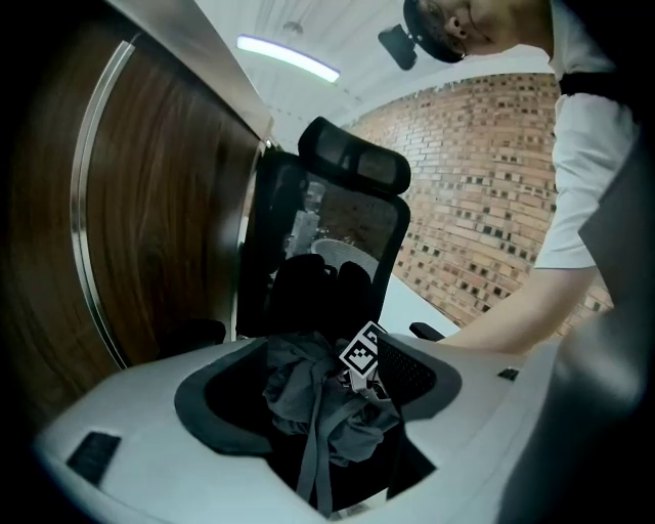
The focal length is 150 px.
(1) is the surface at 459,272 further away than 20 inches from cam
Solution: yep
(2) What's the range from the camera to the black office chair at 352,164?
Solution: It's roughly 17.2 inches from the lens.
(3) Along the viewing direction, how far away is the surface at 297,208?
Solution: Depth: 17.0 inches.
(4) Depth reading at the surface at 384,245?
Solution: I'd estimate 20.9 inches.
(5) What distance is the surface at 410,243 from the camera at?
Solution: Estimated at 45.5 inches.
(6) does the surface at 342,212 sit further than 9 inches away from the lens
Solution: yep
